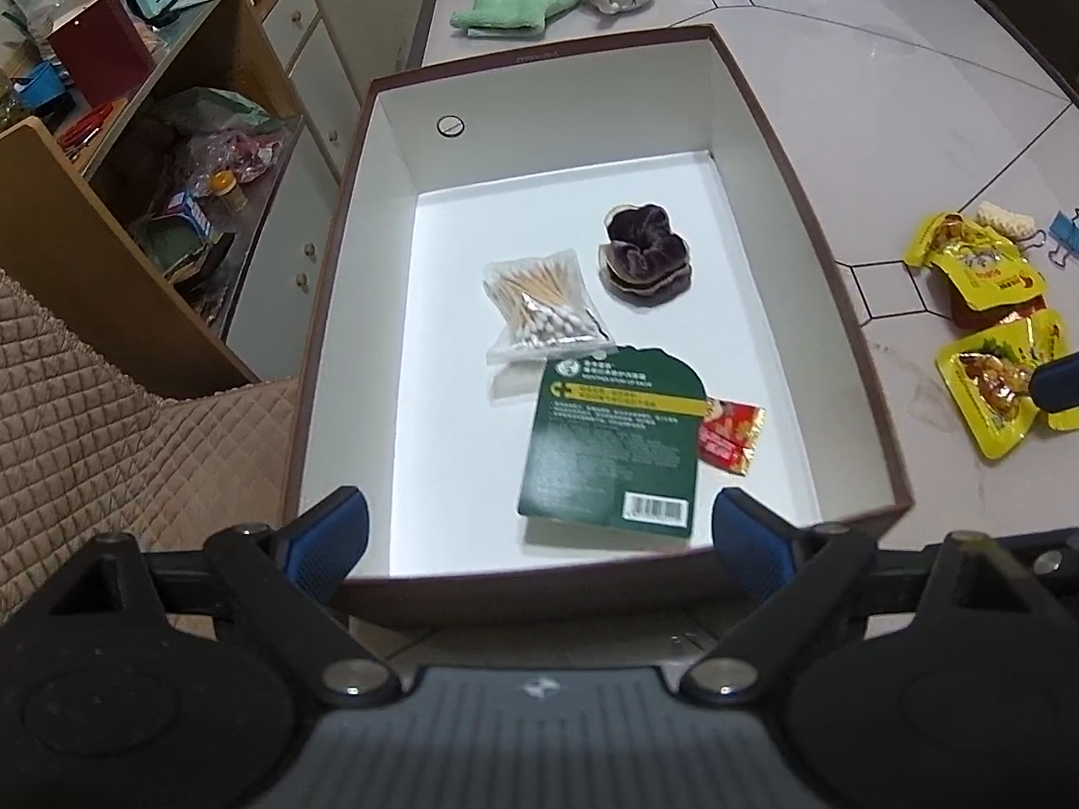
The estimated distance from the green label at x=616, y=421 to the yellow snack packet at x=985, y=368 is 0.24 meters.
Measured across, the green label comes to 0.09 meters.
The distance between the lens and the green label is 0.33 meters.
